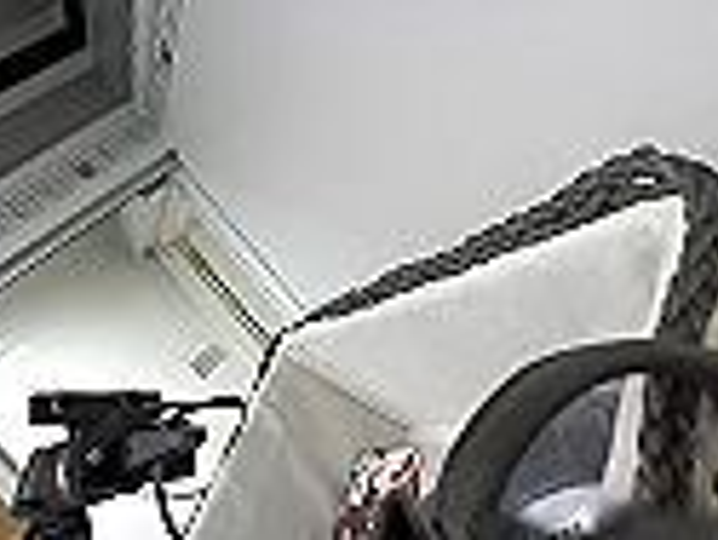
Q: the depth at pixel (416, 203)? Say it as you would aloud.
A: eighty-three centimetres
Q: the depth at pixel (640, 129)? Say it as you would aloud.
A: fifty centimetres
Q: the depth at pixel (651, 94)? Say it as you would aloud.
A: forty-eight centimetres
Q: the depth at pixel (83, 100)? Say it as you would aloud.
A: one hundred thirty-three centimetres
